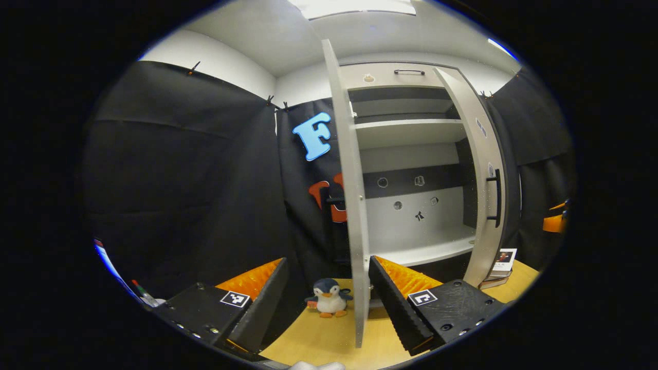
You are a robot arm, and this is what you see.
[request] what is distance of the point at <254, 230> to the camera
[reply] I'd say 32.3 in.
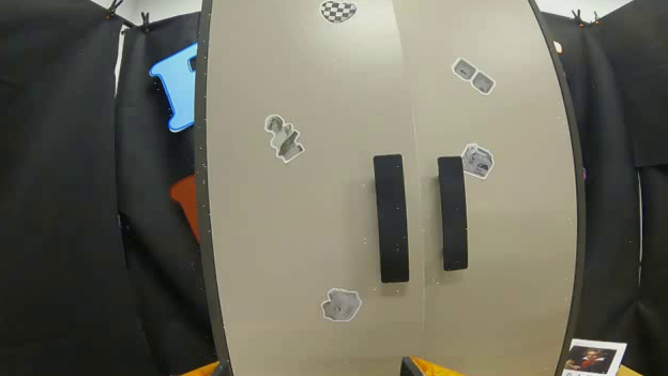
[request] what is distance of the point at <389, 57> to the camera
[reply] I'd say 15.1 in.
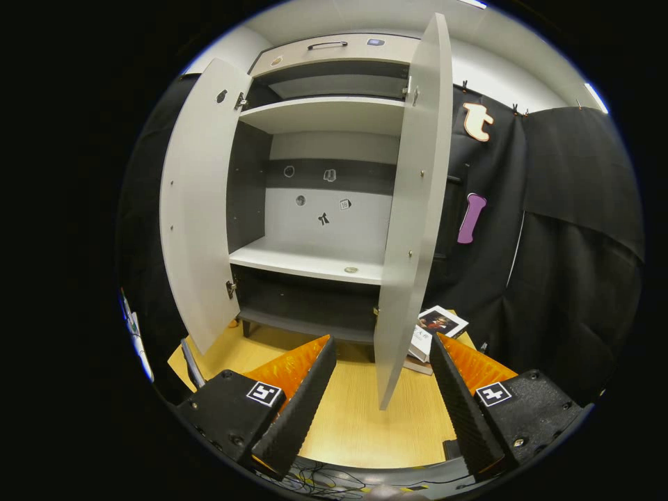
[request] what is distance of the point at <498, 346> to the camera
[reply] I'd say 33.2 in.
